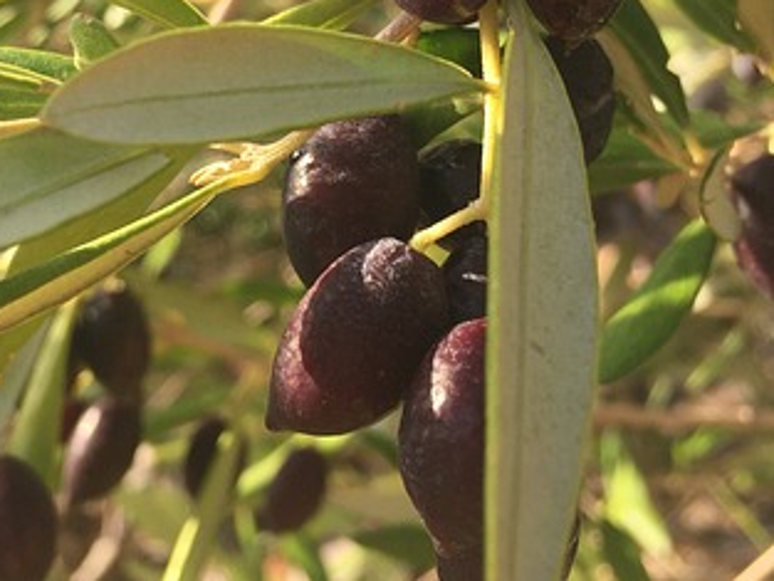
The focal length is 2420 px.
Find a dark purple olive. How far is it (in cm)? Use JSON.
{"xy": [448, 438], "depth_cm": 22.1}
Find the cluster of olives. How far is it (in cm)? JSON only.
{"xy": [404, 305], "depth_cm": 23.4}
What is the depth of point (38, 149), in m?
0.238
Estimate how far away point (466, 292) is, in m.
0.241
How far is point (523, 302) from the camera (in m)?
0.213
